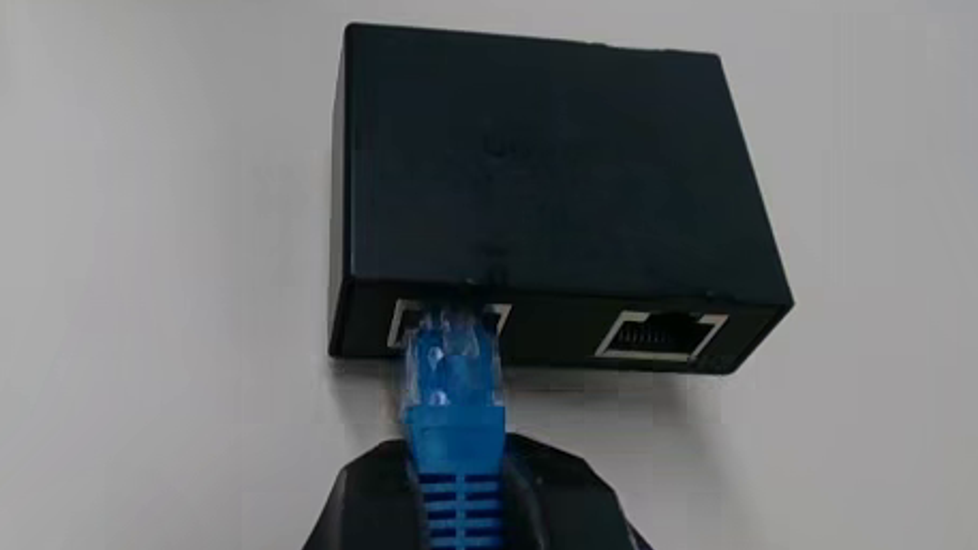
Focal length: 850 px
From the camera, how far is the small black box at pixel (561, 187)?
Estimated at 10.1 cm.

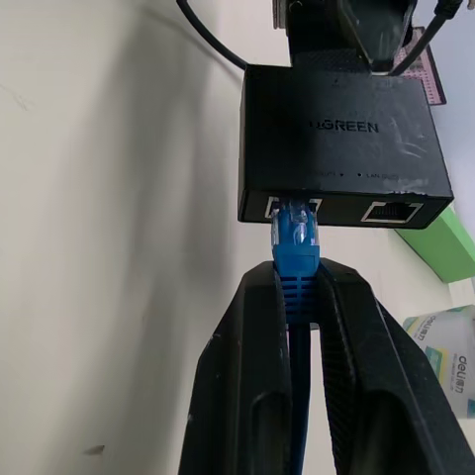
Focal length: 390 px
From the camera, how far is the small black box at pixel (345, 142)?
Estimated at 10.6 cm.

